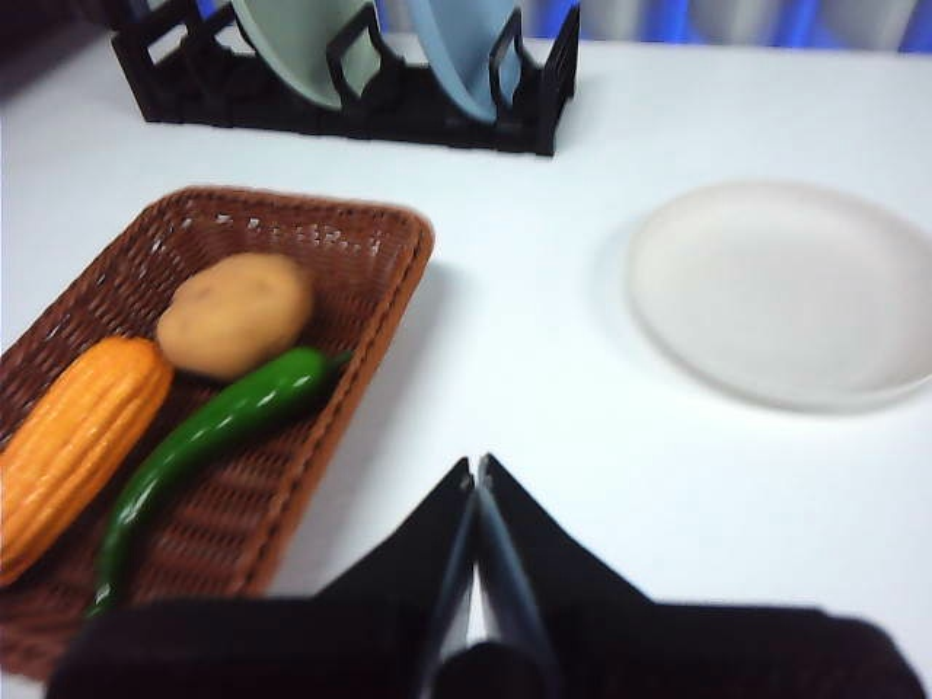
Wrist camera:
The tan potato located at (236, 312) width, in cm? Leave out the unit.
6.3
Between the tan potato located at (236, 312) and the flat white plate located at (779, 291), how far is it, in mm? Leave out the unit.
336
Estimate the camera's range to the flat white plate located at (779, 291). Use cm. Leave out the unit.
43.1
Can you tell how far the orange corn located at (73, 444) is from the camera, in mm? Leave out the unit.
307
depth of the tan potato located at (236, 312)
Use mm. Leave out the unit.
346
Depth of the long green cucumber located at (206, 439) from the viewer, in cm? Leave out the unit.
32.8
